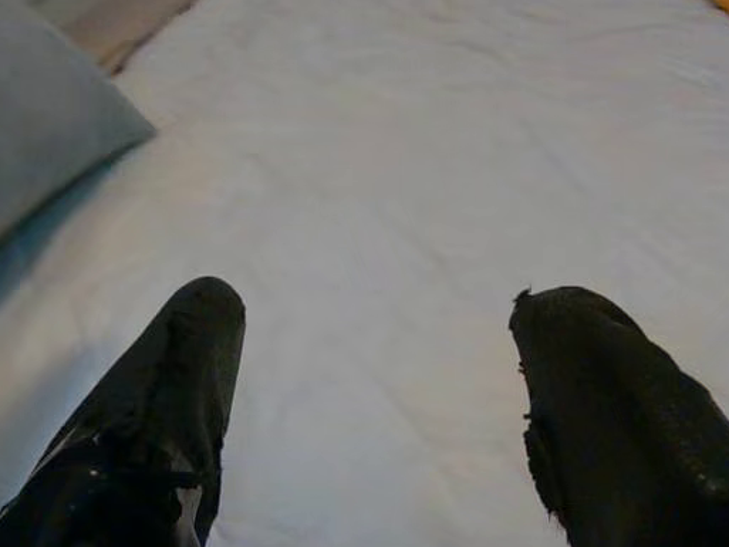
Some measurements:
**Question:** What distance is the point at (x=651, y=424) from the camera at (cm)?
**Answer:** 6.6 cm

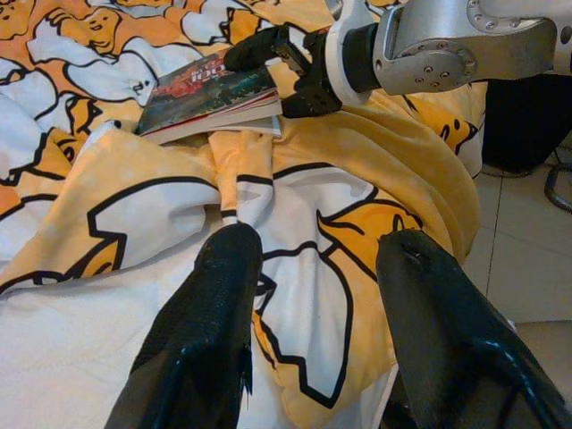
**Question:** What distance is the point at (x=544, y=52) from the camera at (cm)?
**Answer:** 20.0 cm

